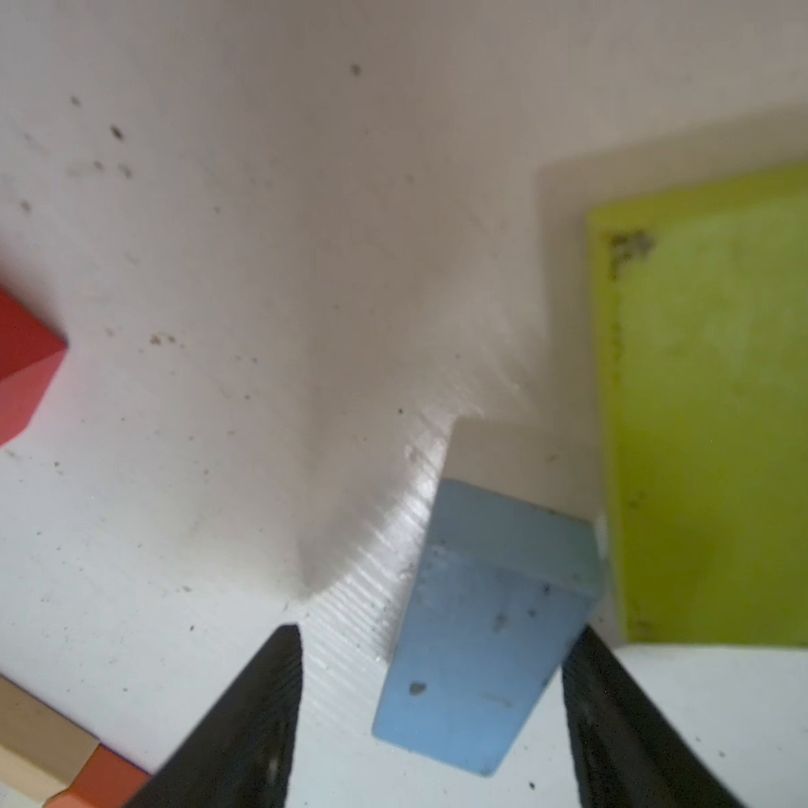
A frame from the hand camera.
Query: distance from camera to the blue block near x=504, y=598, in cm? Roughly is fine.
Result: 7 centimeters
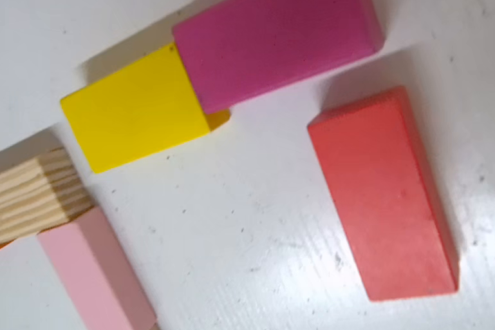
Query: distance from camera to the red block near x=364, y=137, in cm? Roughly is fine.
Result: 13 centimeters
